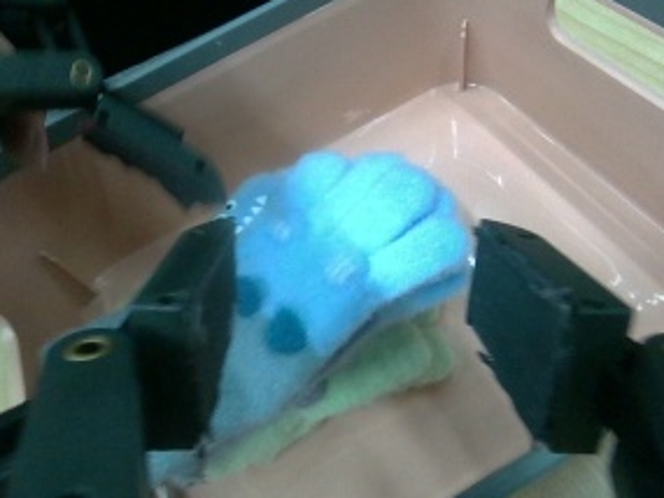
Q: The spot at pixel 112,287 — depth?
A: 25.8 cm
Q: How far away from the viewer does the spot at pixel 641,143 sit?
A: 20.9 cm
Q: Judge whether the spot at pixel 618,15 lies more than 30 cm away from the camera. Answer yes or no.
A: no
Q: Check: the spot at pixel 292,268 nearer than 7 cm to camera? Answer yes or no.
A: no
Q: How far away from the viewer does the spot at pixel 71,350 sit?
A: 6.7 cm
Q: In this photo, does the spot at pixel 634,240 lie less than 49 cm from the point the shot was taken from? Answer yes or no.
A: yes
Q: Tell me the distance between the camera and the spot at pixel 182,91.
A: 21.8 cm
